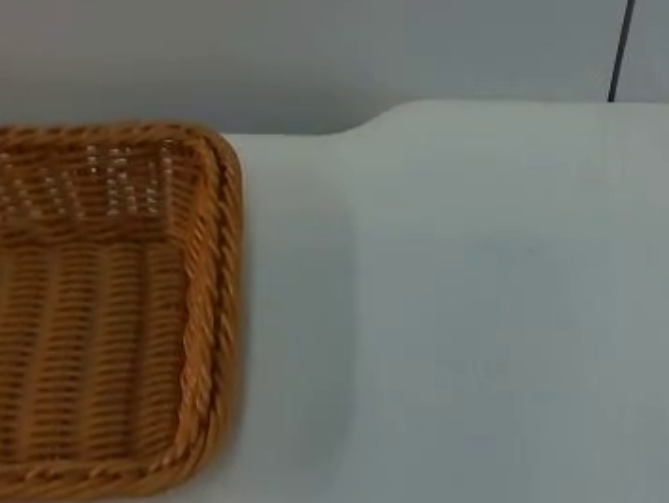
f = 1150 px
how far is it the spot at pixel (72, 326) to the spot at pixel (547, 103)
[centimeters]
28.5 cm or so.
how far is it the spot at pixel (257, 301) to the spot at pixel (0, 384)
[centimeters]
12.4 cm or so.
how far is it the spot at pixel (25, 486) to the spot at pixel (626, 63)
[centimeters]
37.7 cm or so.
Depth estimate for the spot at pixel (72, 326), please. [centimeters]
It's roughly 55.2 cm from the lens.
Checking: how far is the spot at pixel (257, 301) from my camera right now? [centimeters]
It's 56.7 cm away.
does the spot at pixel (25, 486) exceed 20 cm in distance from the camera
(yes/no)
Yes.
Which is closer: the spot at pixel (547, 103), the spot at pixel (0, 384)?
Closer: the spot at pixel (0, 384)
